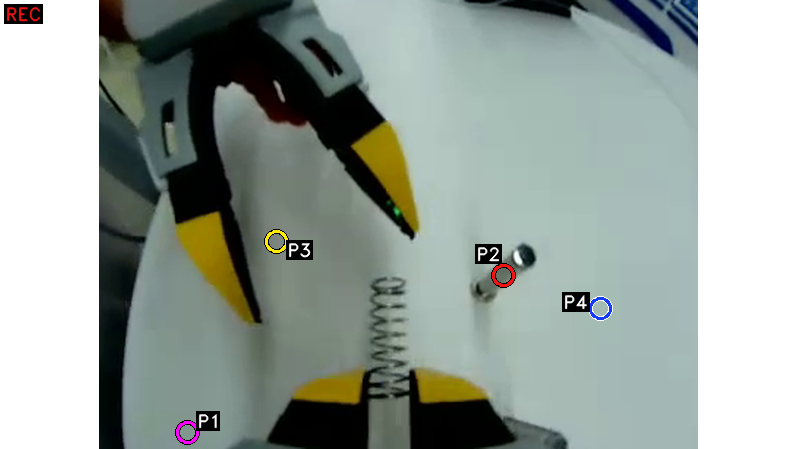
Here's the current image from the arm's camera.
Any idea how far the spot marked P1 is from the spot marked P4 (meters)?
0.283 m.

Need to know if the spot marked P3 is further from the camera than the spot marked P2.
Yes.

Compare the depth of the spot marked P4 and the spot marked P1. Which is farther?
The spot marked P4.

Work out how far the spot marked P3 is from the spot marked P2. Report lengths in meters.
0.135 m.

